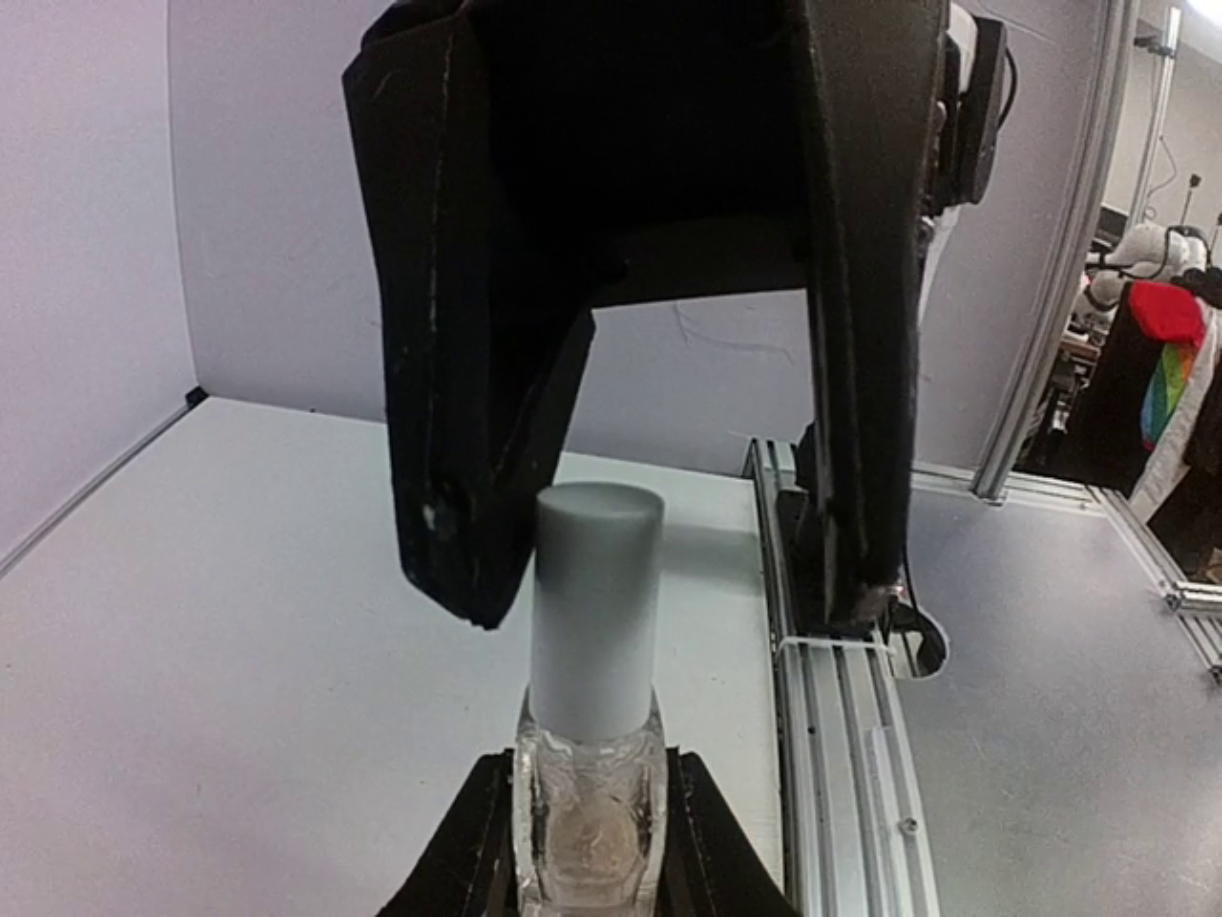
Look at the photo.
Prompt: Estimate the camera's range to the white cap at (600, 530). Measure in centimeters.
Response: 7.3 centimeters

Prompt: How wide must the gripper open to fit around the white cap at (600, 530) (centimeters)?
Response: 1.5 centimeters

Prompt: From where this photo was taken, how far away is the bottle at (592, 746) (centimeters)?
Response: 7.6 centimeters

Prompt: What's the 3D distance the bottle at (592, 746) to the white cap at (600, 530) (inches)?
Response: 1.1 inches

